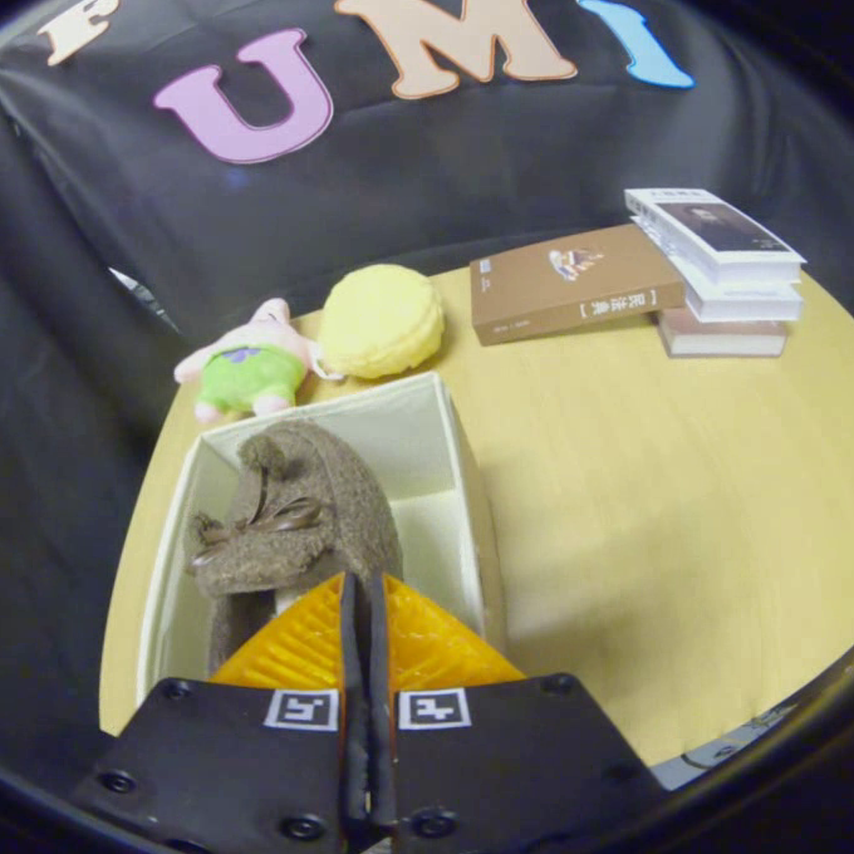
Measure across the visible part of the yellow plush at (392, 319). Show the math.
Physical size ≈ 14.7 cm
Endpoints: (321, 327), (442, 314)
Size in pixels = √((442 - 321)² + (327 - 314)²) = 122 px
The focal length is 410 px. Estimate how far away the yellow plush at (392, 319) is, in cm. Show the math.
Depth = focal length × physical size / size in pixels = 410 × 14.7 / 122 = 49.4 cm
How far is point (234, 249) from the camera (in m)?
0.76
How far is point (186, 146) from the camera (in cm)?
56.5
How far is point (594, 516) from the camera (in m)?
0.32
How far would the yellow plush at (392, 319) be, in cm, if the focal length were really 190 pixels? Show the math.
Depth = focal length × physical size / size in pixels = 190 × 14.7 / 122 = 22.9 cm
